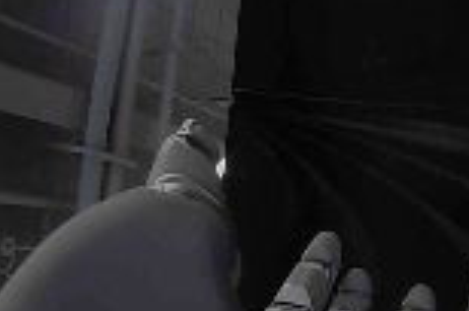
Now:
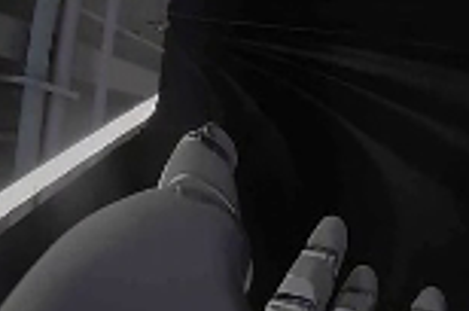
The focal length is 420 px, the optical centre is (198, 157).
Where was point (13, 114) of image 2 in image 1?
[72, 183]
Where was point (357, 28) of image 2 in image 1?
[426, 103]
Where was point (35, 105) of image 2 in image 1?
[93, 174]
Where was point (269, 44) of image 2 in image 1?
[337, 120]
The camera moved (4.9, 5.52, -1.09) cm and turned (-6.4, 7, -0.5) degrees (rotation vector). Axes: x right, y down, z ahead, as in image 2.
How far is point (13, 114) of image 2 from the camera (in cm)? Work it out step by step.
Same point in image 1: (72, 183)
Lens distortion: too large to triangulate
Estimated depth ≈ 226.4 cm
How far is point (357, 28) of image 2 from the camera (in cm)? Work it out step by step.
Same point in image 1: (426, 103)
Lens distortion: too large to triangulate
Estimated depth ≈ 110.5 cm
